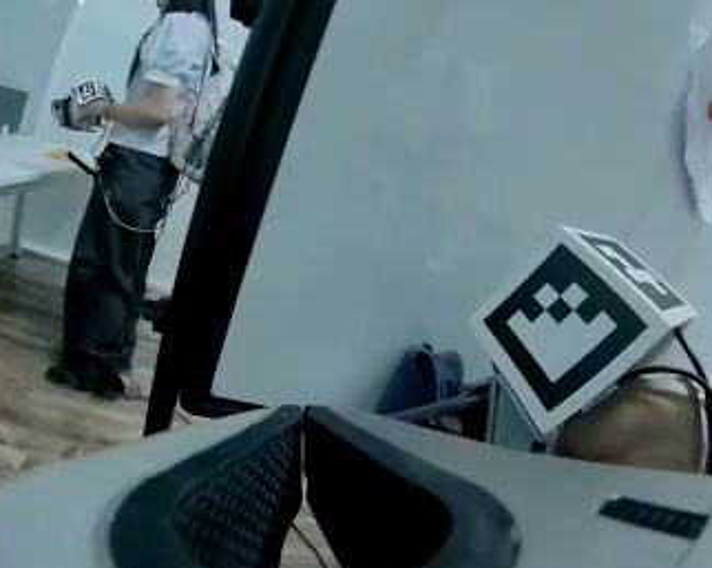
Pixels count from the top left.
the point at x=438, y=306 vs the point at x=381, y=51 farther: point at x=438, y=306
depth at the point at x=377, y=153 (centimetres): 20.4
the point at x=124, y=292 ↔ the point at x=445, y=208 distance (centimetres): 118.4
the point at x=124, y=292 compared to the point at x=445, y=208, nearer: point at x=445, y=208
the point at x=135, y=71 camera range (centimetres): 78.6
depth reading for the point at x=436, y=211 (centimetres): 23.1
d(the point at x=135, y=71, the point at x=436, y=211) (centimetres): 111.4
